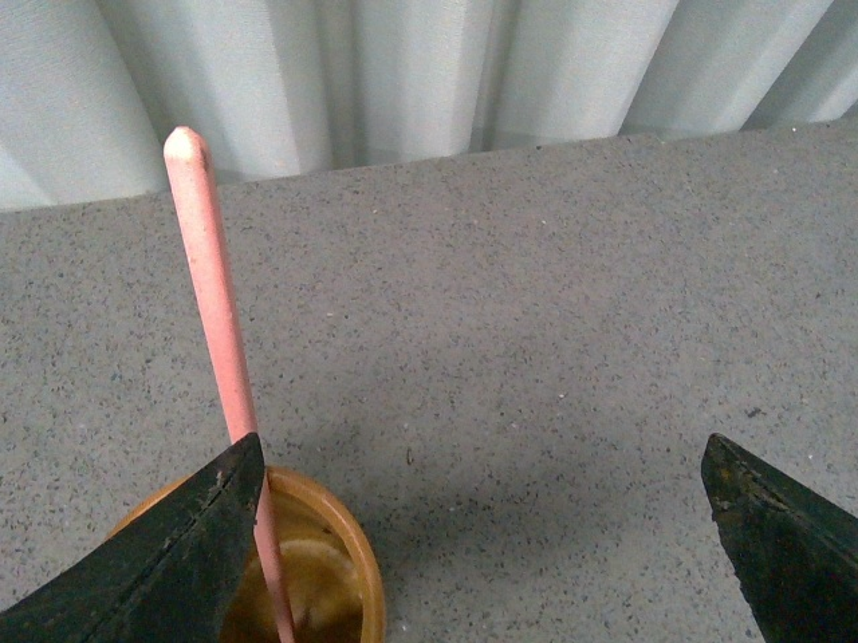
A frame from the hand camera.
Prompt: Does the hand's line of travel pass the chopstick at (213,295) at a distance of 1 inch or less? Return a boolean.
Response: False

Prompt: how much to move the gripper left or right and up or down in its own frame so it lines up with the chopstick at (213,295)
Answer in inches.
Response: Left by 2.1 inches, up by 0.8 inches

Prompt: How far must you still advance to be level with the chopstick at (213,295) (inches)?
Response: Approx. 0.9 inches

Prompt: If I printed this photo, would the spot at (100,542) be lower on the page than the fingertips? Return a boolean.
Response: True

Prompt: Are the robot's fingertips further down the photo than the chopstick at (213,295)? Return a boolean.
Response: True

